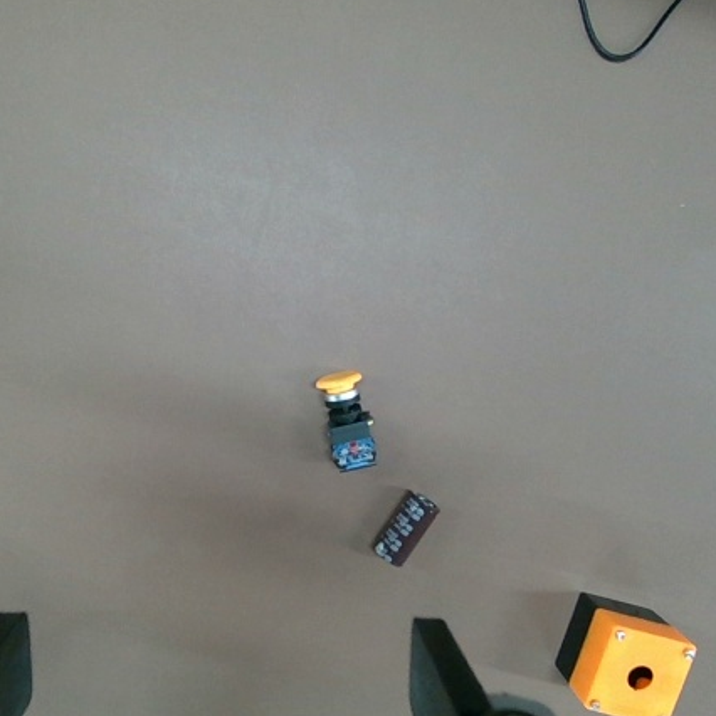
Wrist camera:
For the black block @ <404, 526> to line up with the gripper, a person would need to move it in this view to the left.
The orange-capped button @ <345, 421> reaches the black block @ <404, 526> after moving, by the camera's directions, 52 mm right, 91 mm down and 11 mm forward.
